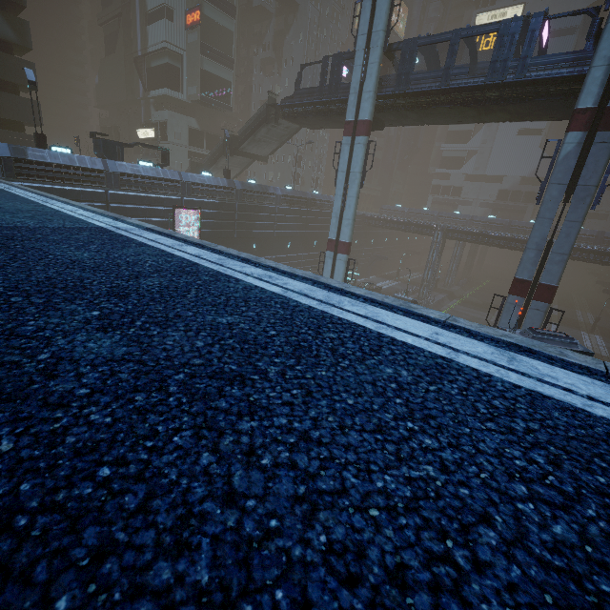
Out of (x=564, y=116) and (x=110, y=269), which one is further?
(x=564, y=116)

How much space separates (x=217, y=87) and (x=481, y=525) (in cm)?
5482

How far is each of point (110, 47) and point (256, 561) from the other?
7153cm

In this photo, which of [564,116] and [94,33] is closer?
[564,116]

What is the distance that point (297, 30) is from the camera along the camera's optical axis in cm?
4969

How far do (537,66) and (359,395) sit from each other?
24544mm

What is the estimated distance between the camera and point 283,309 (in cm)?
291

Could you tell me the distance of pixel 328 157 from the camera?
78062mm

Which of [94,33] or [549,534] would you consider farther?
[94,33]

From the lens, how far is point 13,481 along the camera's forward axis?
1023 millimetres

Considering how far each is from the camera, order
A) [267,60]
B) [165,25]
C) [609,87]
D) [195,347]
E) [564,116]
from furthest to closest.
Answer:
[267,60] → [165,25] → [564,116] → [609,87] → [195,347]

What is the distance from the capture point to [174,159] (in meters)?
44.5

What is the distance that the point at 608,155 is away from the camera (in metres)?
15.3

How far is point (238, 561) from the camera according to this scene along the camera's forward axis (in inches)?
34.8

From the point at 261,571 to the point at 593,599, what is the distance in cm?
98

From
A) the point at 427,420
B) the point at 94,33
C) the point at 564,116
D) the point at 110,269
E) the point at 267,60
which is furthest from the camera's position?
the point at 94,33

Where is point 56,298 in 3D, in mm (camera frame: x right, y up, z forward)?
(-2026, 51, 2488)

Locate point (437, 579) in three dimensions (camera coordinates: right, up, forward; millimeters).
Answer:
(393, -813, 902)

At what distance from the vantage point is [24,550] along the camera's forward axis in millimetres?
846

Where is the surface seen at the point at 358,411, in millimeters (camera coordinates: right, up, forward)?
(282, -557, 1600)

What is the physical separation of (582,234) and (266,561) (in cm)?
6345

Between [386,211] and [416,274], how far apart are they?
52.6 ft

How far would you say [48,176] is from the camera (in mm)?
20266
